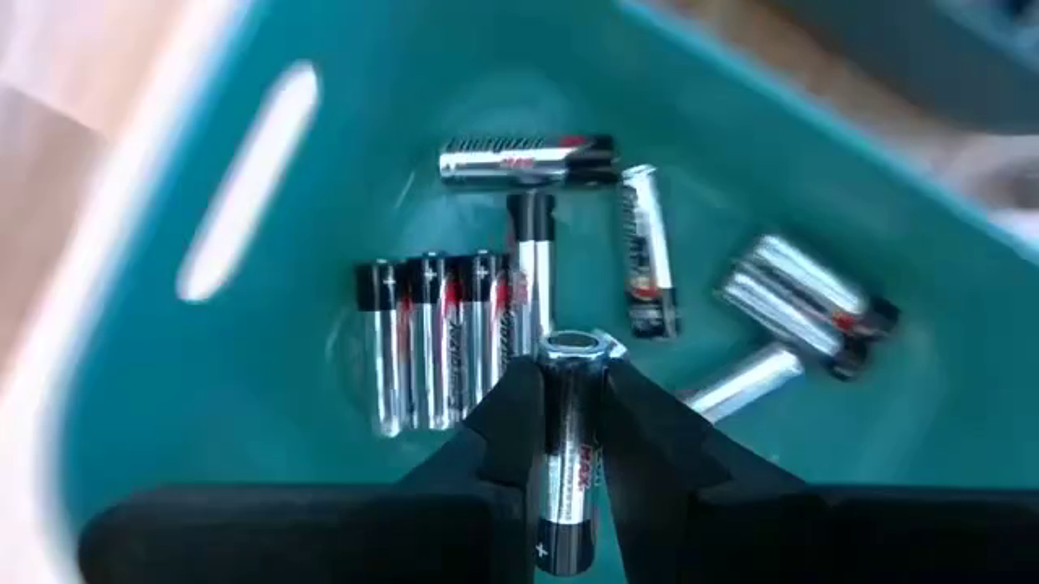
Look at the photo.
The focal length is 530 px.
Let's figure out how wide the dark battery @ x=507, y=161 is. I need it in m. Approximately 0.014 meters.
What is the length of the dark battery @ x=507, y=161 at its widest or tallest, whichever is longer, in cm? That's around 4.9 centimeters.
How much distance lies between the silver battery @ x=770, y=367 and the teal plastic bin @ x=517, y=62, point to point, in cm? About 11.2 centimeters apart.
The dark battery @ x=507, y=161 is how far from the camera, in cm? The dark battery @ x=507, y=161 sits about 14.4 centimeters away.
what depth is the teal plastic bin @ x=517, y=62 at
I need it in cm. Approximately 13.5 centimeters.
